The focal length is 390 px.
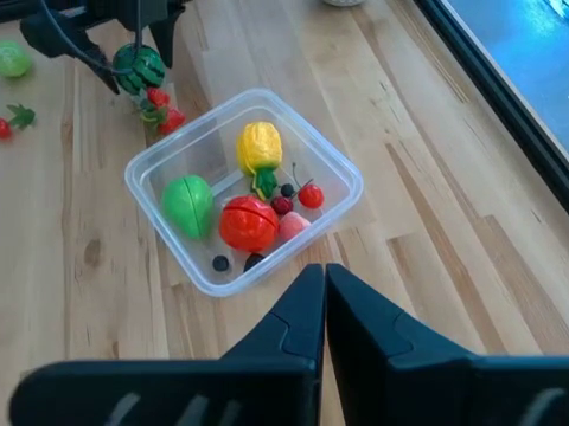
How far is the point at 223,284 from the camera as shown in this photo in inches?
14.65

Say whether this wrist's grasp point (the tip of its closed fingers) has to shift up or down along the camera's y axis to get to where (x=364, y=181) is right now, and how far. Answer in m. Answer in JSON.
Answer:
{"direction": "up", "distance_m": 0.053}

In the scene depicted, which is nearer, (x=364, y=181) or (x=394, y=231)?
(x=394, y=231)

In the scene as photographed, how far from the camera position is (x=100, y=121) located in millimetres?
476

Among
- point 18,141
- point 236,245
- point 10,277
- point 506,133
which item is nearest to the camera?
point 236,245

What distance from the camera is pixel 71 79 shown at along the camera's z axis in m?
0.513

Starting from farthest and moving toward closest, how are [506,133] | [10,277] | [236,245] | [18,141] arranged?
[18,141]
[506,133]
[10,277]
[236,245]

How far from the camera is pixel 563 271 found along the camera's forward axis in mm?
357

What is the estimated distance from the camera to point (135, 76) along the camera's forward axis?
17.75 inches

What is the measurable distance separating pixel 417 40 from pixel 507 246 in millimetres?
300

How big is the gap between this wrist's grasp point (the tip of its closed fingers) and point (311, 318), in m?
0.037

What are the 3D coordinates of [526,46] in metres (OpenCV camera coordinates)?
(1.018, -0.700, 1.608)

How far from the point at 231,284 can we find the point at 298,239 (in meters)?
0.072

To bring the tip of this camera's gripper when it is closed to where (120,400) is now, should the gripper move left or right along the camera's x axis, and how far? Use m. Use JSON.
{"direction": "left", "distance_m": 0.028}

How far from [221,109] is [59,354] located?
296 mm

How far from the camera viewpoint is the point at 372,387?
0.213 feet

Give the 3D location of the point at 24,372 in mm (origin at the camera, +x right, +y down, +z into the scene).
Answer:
(-230, 141, 342)

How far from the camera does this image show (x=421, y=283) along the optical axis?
0.361 m

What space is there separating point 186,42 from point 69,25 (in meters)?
0.187

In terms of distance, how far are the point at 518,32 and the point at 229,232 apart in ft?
6.094

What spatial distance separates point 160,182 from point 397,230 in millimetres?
257

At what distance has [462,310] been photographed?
0.347 meters

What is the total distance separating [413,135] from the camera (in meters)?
0.440

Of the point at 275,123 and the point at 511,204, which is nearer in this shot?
the point at 511,204

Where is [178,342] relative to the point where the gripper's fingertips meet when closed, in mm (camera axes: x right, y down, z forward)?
(-107, 97, 239)

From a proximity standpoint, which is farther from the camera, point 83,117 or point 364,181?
point 83,117

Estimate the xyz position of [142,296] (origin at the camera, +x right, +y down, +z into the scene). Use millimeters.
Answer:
(-134, 79, 369)
